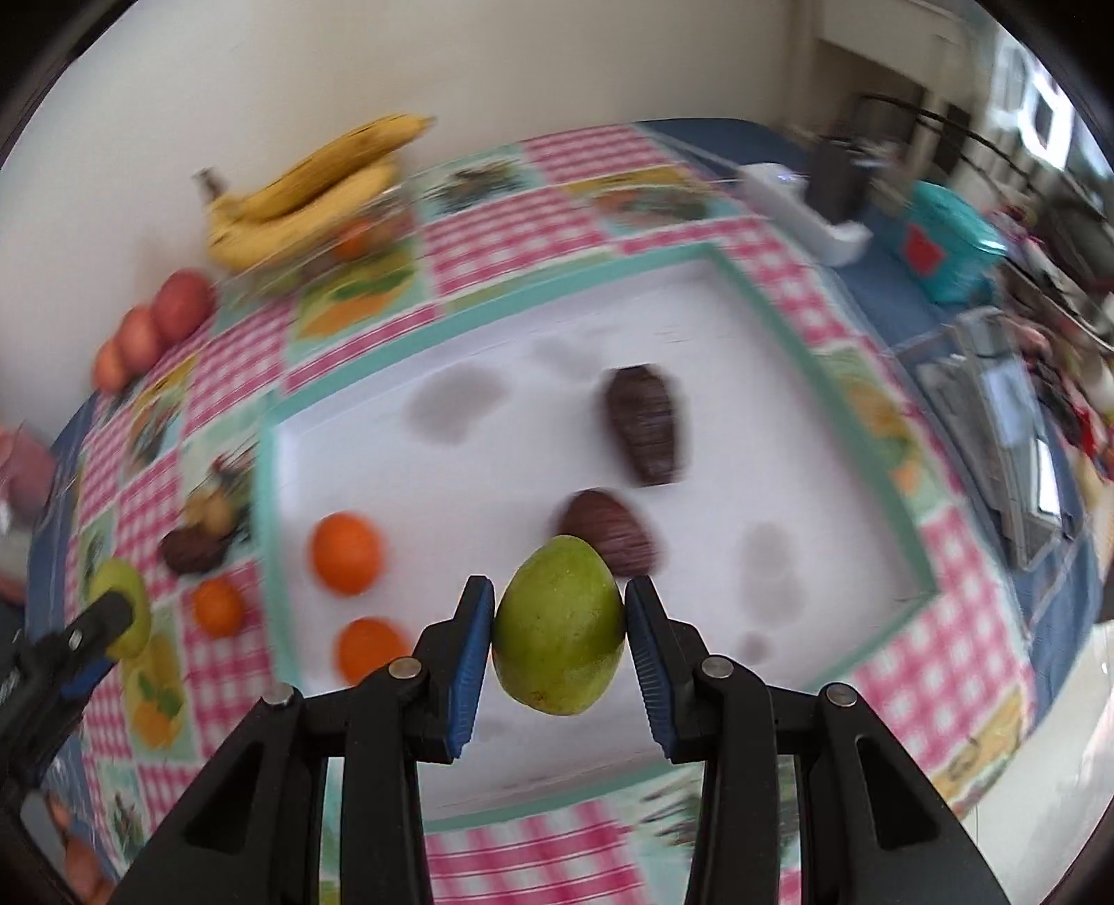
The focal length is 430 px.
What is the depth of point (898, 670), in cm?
14.4
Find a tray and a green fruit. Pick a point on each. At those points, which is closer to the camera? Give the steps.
Tray: pixel (466, 429), depth ≈ 21.9 cm
Green fruit: pixel (558, 626), depth ≈ 10.4 cm
Depths: 10.4 < 21.9
Closer: green fruit
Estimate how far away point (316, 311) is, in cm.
27.7
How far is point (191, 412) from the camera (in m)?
0.261
